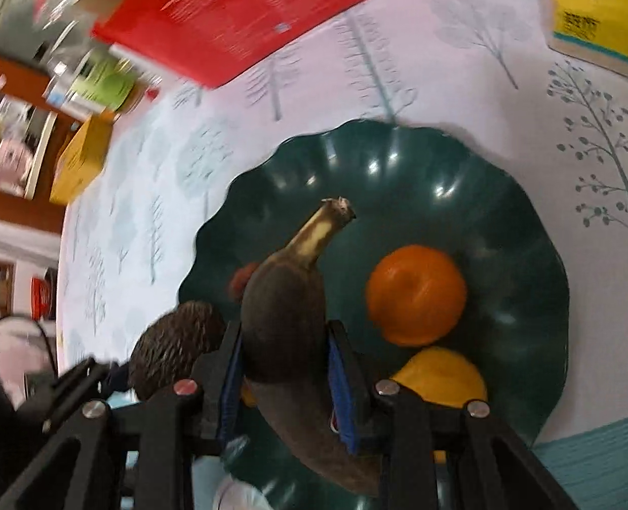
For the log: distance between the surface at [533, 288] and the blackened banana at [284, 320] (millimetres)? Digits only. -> 109
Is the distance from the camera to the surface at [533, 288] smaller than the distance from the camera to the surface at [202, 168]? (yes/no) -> Yes
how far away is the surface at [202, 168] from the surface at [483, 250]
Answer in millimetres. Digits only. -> 236
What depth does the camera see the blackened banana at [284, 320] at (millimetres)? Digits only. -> 104
